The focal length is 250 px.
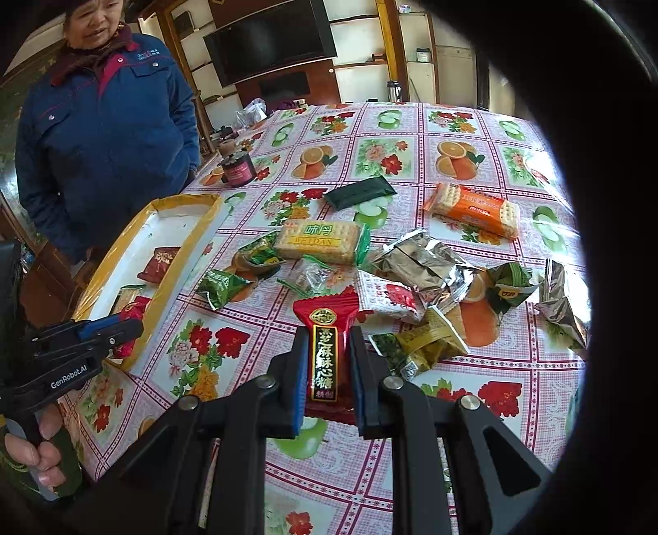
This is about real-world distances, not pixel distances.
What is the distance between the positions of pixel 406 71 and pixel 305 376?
2.341 meters

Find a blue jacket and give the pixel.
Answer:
(107, 136)

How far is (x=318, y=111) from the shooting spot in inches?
20.10

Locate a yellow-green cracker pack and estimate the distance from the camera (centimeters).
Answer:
(321, 243), 26.3 centimeters

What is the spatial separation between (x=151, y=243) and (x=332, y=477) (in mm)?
449

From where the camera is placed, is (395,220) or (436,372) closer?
(436,372)

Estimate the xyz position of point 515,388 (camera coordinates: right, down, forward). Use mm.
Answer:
(150, 92, 143)

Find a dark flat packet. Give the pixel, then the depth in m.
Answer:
[360, 191], 0.326 m

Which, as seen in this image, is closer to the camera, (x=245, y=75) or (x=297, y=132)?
(x=297, y=132)

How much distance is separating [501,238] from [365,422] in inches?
10.80

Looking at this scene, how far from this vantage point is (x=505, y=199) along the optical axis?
0.253 meters

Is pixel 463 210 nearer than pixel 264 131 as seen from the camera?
Yes

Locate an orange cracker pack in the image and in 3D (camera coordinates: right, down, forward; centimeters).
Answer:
(473, 210), at (16.9, -7.0, 25.1)

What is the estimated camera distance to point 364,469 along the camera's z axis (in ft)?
0.447

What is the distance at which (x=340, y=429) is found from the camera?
6.32 inches

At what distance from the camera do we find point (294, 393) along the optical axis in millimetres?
75

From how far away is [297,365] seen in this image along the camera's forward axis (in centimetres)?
8.8

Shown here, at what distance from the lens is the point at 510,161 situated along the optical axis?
0.955 ft

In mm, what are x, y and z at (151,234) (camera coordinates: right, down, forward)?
(-331, -70, 394)

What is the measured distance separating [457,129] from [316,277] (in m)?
0.370

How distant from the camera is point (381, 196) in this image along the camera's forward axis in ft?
1.068
